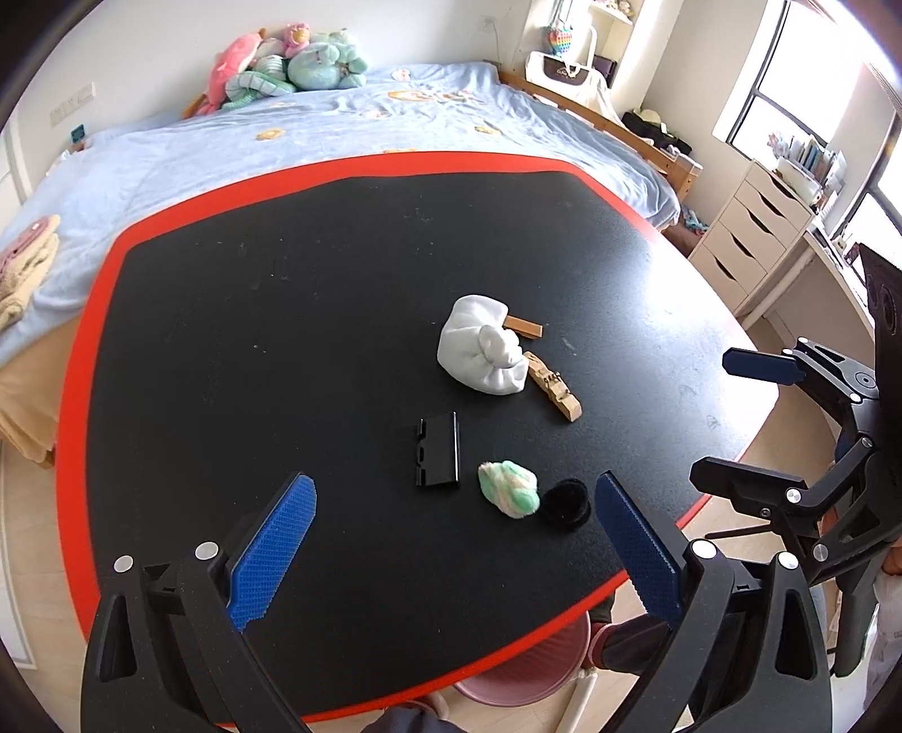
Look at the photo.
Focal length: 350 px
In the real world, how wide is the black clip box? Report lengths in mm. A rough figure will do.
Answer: approx. 26 mm
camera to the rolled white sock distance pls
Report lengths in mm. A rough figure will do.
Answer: approx. 202 mm
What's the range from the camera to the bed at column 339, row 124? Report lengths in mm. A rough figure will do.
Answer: approx. 605 mm
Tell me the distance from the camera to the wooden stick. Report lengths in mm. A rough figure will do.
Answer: approx. 256 mm
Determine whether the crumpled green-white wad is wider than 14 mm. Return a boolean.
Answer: true
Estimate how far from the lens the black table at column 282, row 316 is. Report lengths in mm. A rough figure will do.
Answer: approx. 230 mm
